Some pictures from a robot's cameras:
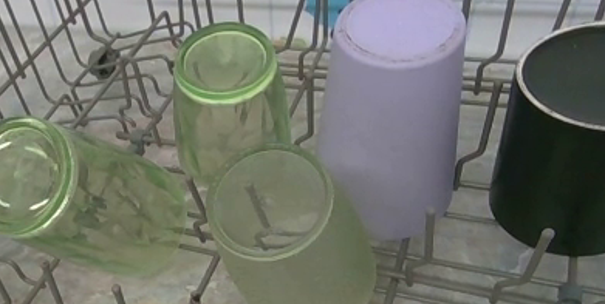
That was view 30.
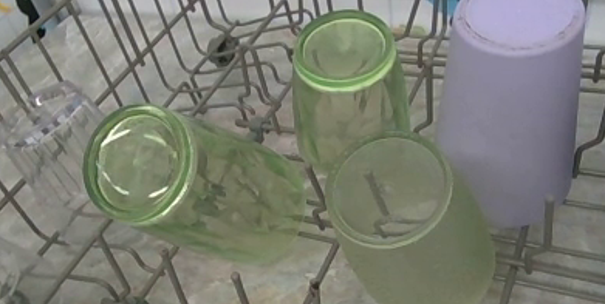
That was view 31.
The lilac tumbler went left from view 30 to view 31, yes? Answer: no
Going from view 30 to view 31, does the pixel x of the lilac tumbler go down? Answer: no
